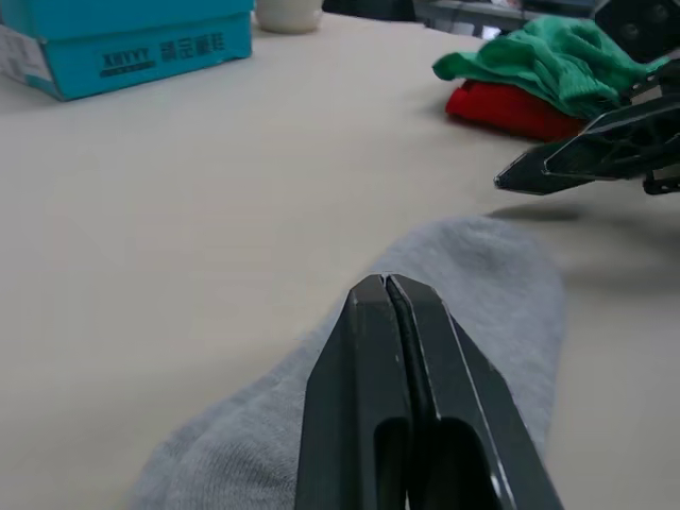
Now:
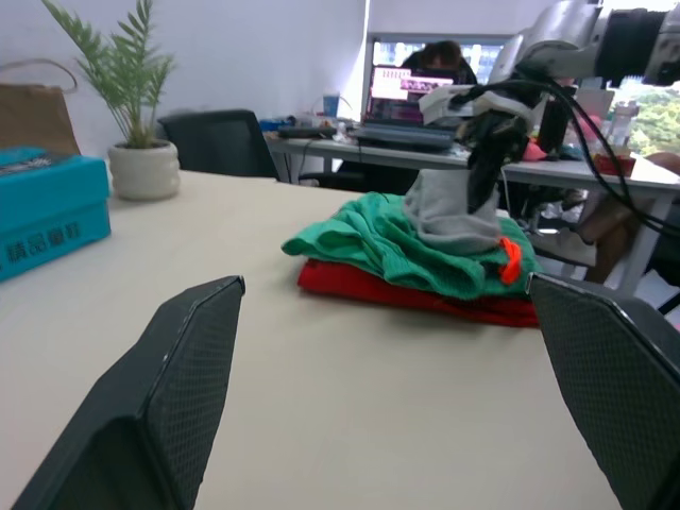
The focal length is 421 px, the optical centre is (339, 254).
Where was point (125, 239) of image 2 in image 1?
[267, 62]
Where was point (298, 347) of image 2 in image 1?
[442, 163]
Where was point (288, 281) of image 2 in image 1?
[433, 109]
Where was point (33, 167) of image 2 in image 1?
out of view
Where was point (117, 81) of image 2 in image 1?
out of view
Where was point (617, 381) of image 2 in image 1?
on the gripper
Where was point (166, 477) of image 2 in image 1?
on the gripper
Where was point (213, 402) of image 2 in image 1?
on the gripper
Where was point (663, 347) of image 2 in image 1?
on the gripper
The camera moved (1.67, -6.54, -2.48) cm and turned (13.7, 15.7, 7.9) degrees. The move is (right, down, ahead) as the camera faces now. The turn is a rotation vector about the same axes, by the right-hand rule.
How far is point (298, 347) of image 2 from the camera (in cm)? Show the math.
Match in image 1: (442, 163)
Lens distortion: small
With the camera's turn undone = (442, 163) rotated by (-13.7, -15.7, -7.9) degrees = (317, 262)
Parallax in y = 262 - 347 = -85 px
Pixels from centre = 262 - 254 = 8 px
Depth = (focal length · move down - pixels from centre · move ahead) / parallax = (421 · (-6.54) - 8 · (-2.48)) / (-85) = (-2753.34 - (-19.84)) / (-85) = -2733.5 / (-85) = 32.2 cm
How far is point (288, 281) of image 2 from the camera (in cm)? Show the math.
Match in image 1: (433, 109)
Lens distortion: small
With the camera's turn undone = (433, 109) rotated by (-13.7, -15.7, -7.9) degrees = (302, 214)
Parallax in y = 214 - 281 = -67 px
Pixels from centre = 214 - 254 = -40 px
Depth = (focal length · move down - pixels from centre · move ahead) / parallax = (421 · (-6.54) - (-40) · (-2.48)) / (-67) = (-2753.34 - 99.2) / (-67) = -2852.54 / (-67) = 42.6 cm
